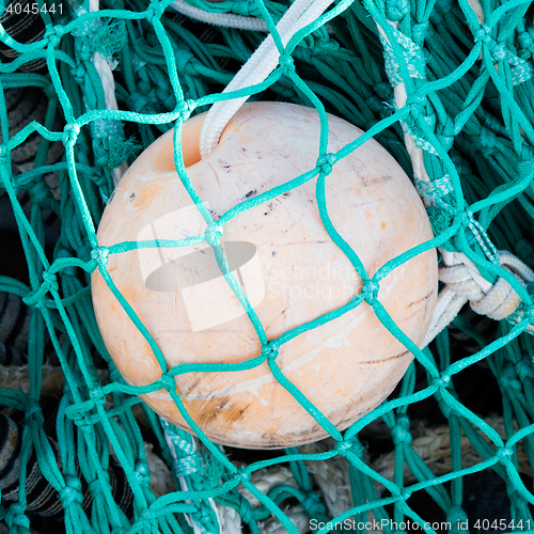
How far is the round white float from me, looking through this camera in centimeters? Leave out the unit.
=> 45.1
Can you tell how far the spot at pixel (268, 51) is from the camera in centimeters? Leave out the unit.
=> 48.0
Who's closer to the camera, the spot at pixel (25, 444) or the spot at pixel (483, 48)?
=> spot at pixel (483, 48)
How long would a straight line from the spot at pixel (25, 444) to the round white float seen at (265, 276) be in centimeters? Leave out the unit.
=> 24.0
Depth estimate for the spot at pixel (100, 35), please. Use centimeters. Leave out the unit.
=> 56.3
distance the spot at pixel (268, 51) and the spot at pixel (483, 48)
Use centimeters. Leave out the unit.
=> 12.6
